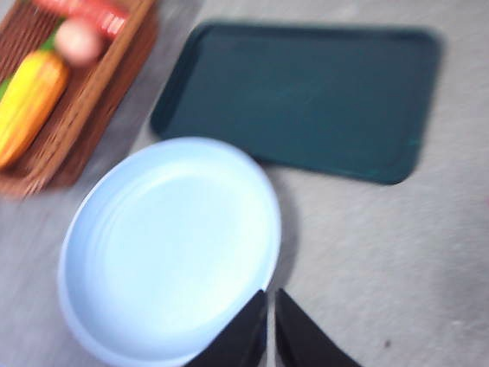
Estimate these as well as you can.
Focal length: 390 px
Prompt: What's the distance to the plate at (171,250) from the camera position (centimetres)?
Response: about 34.7 cm

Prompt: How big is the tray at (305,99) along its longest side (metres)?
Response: about 0.268 m

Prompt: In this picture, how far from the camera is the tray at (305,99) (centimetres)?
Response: about 37.2 cm

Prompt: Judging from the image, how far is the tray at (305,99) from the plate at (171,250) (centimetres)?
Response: about 18.8 cm

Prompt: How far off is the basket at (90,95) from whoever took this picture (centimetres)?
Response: about 36.4 cm

